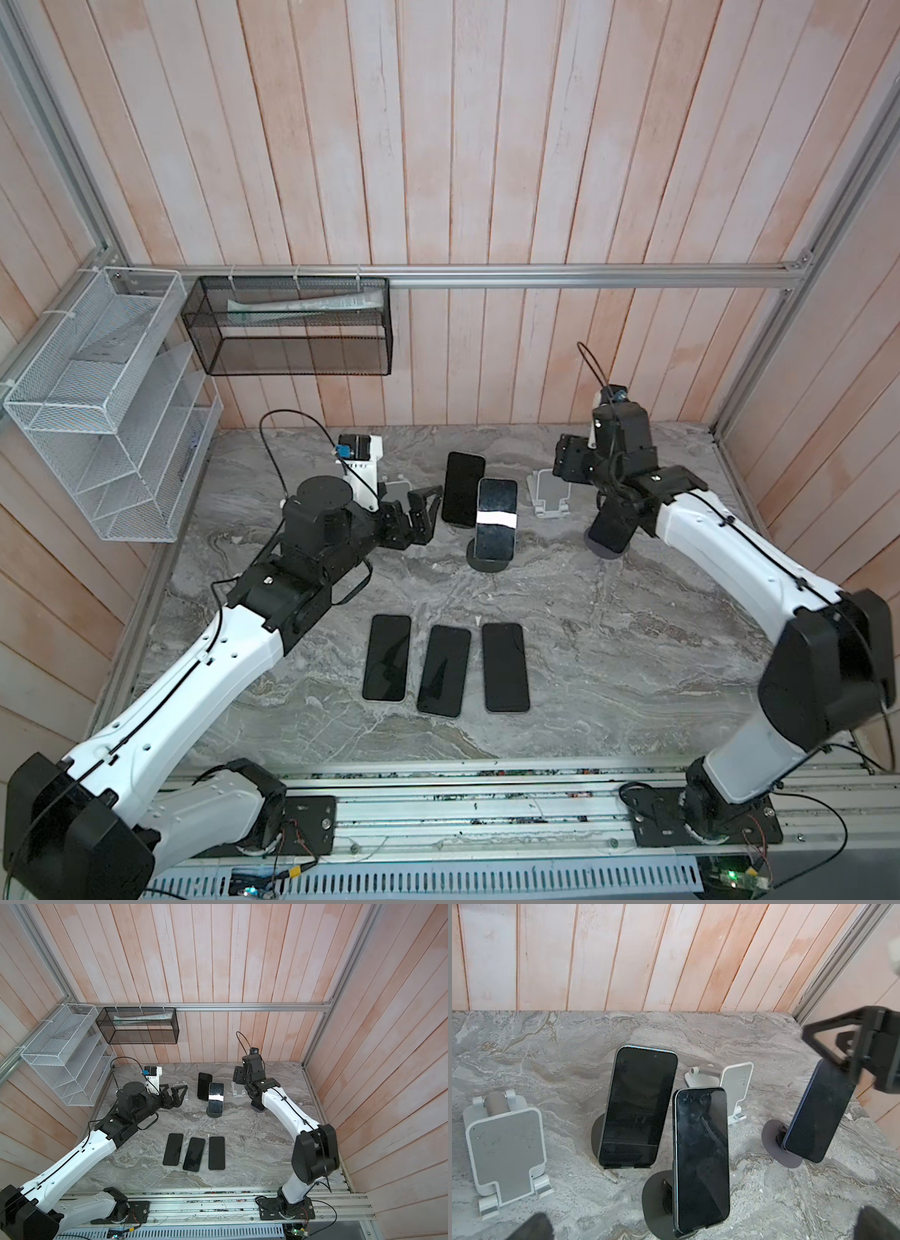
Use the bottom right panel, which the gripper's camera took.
What is the distance that the fingertips are from the blue-edged phone near (817, 1117)?
42.4 cm.
